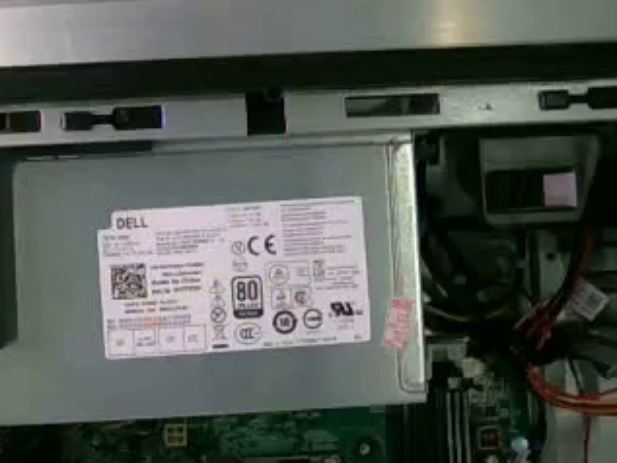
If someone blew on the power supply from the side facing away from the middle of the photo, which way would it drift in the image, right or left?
right
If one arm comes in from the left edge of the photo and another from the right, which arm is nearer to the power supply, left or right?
left
